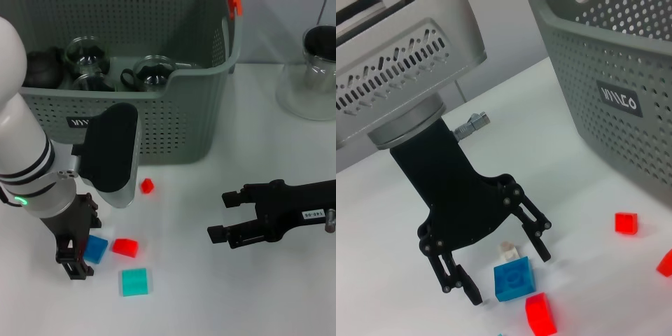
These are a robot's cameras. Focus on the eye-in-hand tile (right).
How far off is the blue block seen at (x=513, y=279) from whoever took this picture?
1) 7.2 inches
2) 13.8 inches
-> 2) 13.8 inches
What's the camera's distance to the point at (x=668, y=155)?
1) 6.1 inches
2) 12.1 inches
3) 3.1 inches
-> 2) 12.1 inches
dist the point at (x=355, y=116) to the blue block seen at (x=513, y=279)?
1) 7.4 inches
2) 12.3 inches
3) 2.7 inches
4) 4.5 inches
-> 1) 7.4 inches
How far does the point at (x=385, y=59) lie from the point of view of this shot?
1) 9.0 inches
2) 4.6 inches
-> 1) 9.0 inches
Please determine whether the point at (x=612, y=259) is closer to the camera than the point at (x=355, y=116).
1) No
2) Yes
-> 1) No
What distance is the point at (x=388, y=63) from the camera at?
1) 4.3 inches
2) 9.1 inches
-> 2) 9.1 inches
